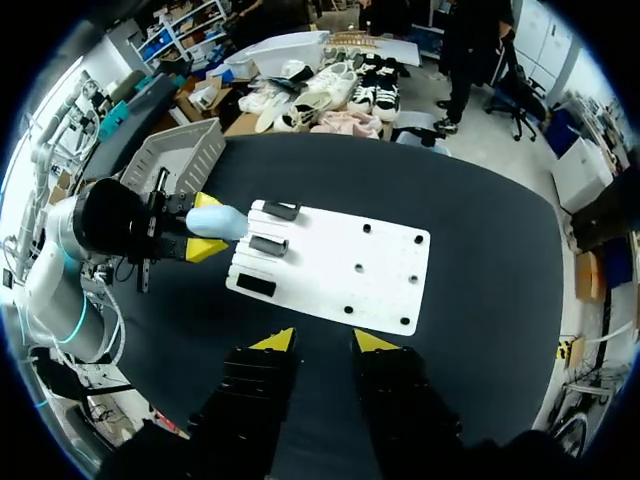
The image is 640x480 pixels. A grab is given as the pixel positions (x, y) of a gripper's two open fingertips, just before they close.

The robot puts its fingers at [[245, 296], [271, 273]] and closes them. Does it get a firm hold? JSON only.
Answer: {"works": true}

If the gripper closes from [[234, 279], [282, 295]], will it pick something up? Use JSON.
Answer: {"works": true}

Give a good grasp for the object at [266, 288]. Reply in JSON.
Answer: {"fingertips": [[254, 298], [261, 272]]}

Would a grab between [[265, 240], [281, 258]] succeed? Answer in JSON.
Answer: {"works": false, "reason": "finger_hits_object"}

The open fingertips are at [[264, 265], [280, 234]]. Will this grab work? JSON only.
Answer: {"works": true}

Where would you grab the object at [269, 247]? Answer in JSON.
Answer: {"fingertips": [[269, 262], [277, 236]]}

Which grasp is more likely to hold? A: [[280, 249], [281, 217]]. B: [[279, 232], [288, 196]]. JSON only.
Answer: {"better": "B", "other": "finger_hits_object"}

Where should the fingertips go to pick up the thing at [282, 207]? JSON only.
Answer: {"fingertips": [[280, 226], [288, 202]]}

